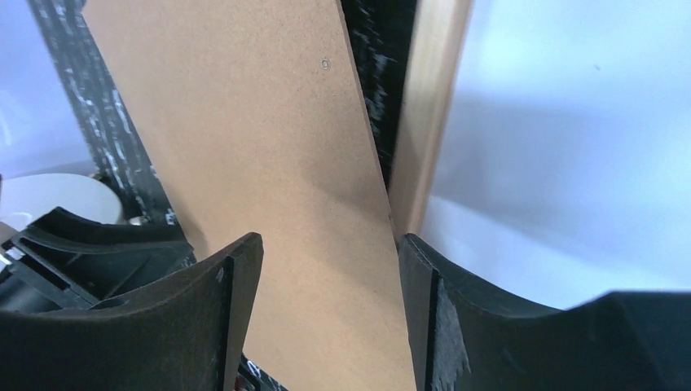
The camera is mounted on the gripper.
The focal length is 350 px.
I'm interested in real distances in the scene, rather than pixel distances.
| measured distance pixel [228, 177] to pixel [152, 326] | 200 mm |
| pixel [251, 149] camera depth | 216 mm |
| pixel [67, 68] vs pixel [152, 326] closest | pixel [152, 326] |
| greater camera distance (pixel [228, 177], pixel [365, 294]) | pixel [228, 177] |
| pixel [657, 87] distance from lens | 111 mm |
